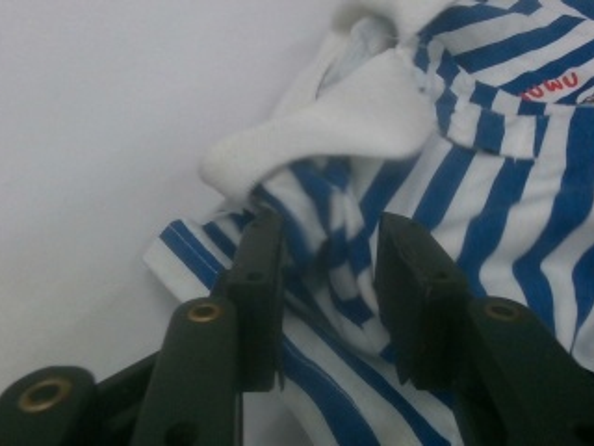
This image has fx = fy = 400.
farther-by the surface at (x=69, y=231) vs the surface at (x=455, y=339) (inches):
3.2
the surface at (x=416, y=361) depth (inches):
2.8
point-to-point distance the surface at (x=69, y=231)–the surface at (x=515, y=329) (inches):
5.9
